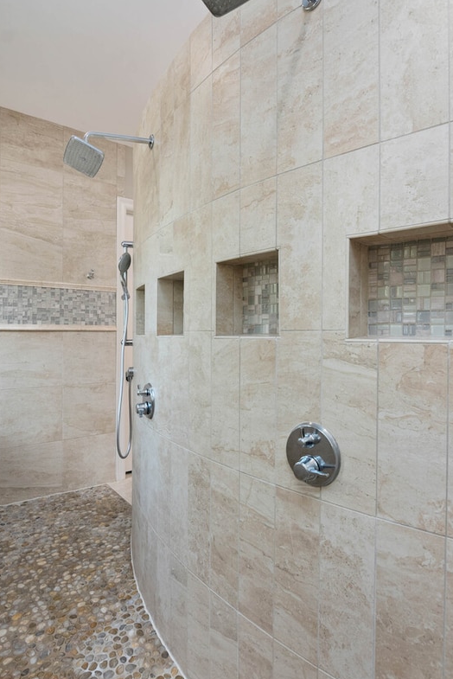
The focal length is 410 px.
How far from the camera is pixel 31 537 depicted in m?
2.38

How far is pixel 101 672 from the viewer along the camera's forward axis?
1.46m

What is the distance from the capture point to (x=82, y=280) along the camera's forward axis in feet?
9.98

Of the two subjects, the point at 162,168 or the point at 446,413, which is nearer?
the point at 446,413

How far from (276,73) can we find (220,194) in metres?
0.34

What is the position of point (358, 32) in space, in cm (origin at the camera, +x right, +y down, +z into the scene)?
(28, -66, 86)

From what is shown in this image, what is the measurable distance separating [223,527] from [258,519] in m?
0.17

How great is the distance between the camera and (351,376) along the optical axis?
88 cm

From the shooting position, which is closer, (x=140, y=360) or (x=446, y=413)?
(x=446, y=413)

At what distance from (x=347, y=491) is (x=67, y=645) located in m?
1.39

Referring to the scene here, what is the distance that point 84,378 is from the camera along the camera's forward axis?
306 cm

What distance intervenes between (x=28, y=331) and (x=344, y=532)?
2572mm

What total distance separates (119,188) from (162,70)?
1.04 meters

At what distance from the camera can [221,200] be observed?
1224 mm

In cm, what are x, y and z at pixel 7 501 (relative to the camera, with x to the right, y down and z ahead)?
(-148, 109, 283)

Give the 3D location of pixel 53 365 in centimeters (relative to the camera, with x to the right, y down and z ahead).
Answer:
(-122, 18, 294)

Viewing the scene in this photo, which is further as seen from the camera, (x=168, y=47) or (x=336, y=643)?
(x=168, y=47)

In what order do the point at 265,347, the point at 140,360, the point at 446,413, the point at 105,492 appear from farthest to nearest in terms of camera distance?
the point at 105,492 > the point at 140,360 > the point at 265,347 > the point at 446,413

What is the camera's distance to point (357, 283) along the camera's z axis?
35.9 inches

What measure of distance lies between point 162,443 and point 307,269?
964 mm

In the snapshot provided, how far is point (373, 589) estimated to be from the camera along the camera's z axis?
2.78ft

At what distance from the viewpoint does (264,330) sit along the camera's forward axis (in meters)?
1.23

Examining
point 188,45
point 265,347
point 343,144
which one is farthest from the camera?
point 188,45
